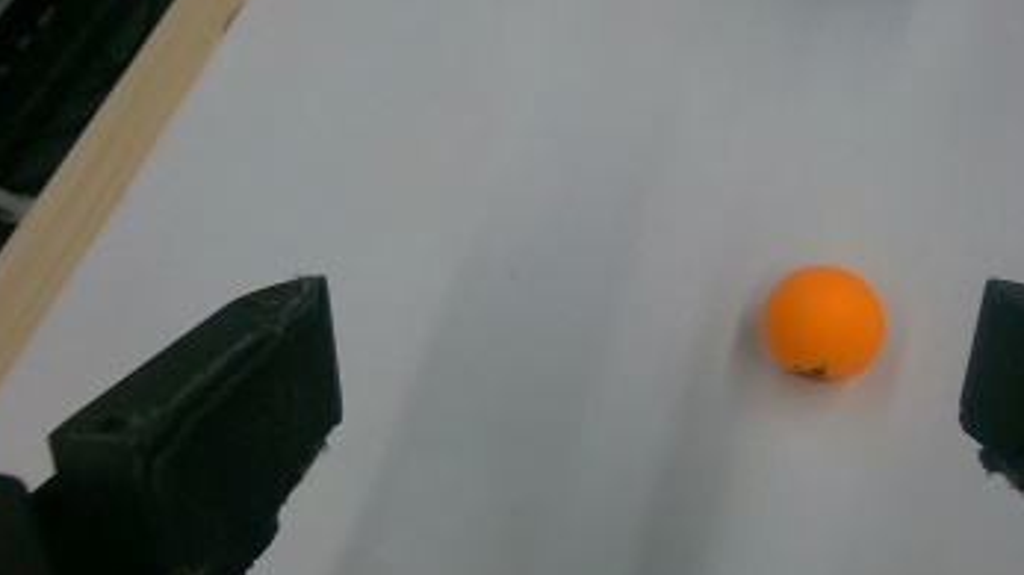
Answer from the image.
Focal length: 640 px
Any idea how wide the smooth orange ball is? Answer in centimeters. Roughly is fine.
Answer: 4
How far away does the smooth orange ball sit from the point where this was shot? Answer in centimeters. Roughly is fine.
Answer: 21
